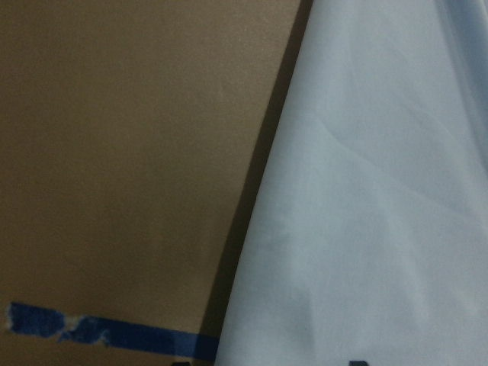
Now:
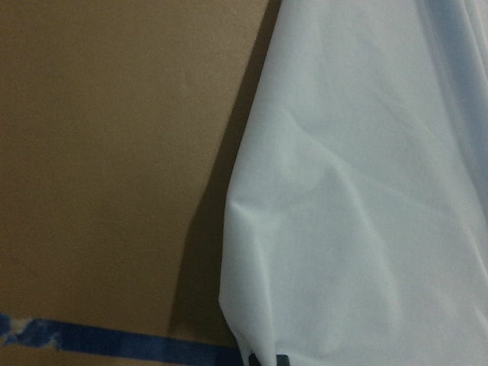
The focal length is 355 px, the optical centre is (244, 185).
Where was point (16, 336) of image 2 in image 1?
[69, 333]
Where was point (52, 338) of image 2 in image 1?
[102, 334]
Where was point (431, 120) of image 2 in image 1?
[453, 125]
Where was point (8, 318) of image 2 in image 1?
[62, 315]
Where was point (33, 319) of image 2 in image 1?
[85, 317]
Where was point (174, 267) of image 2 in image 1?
[212, 268]
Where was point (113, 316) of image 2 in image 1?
[156, 315]
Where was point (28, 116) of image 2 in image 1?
[79, 123]
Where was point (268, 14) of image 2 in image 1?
[298, 22]
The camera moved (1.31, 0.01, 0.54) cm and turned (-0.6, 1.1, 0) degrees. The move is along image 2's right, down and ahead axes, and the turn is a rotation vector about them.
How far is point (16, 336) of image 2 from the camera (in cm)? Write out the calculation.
In image 1: (69, 333)
Lens distortion: small
Corrected for the turn = (69, 333) rotated by (0.6, -1.1, 0) degrees = (61, 330)
Shift in x = 61 - 16 = 45 px
Pixels from centre = 61 - 244 = -183 px
Depth = (focal length · move right - pixels from centre · move ahead) / shift = (355 · 1.31 - (-183) · 0.54) / 45 = (465.05 - (-98.82)) / 45 = 563.87 / 45 = 12.5 cm
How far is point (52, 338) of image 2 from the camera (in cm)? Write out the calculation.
In image 1: (102, 334)
Lens distortion: small
Corrected for the turn = (102, 334) rotated by (0.6, -1.1, 0) degrees = (95, 331)
Shift in x = 95 - 52 = 43 px
Pixels from centre = 95 - 244 = -149 px
Depth = (focal length · move right - pixels from centre · move ahead) / shift = (355 · 1.31 - (-149) · 0.54) / 43 = (465.05 - (-80.46)) / 43 = 545.51 / 43 = 12.7 cm
